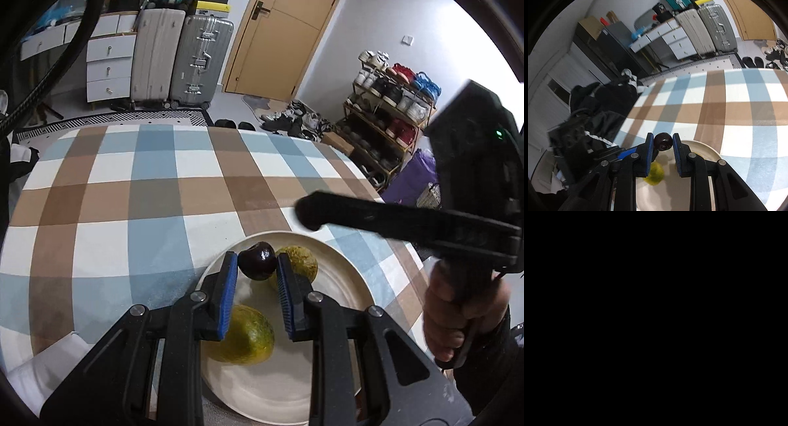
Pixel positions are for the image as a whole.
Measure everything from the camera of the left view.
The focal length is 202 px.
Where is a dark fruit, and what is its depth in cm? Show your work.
Position in the image: (258, 265)
Opposite edges: (250, 246), (266, 279)
Apparent span = √((266 − 250)² + (279 − 246)²) = 37 px
True span ≈ 2.4 cm
Distance from the camera = focal length × true span / apparent span = 202 × 2.4 / 37 = 13.1 cm
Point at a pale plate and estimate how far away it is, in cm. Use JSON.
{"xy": [340, 272], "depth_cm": 21.4}
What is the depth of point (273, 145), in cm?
40.0
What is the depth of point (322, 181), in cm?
36.6
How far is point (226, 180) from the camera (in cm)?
28.2
